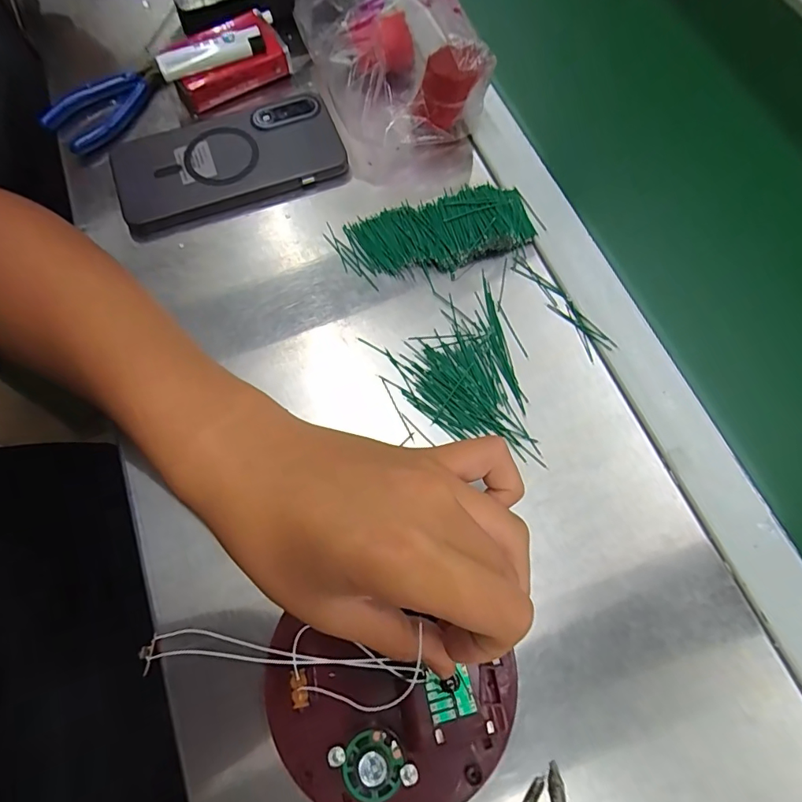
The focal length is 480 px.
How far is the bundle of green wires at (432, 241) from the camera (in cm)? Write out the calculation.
Opposite edges: (342, 263), (527, 212)
Physical size parallel to the image plane ≈ 13.3 cm
Size in the image = √((527 - 342)² + (263 - 212)²) = 192 px
Distance from the camera = focal length · physical size / size in the image = 480 · 13.3 / 192 = 33.2 cm
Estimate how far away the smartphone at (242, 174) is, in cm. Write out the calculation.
Opposite edges: (117, 195), (335, 126)
Physical size parallel to the image plane ≈ 17.0 cm
Size in the image = √((335 - 117)² + (195 - 126)²) = 229 px
Distance from the camera = focal length · physical size / size in the image = 480 · 17.0 / 229 = 35.6 cm
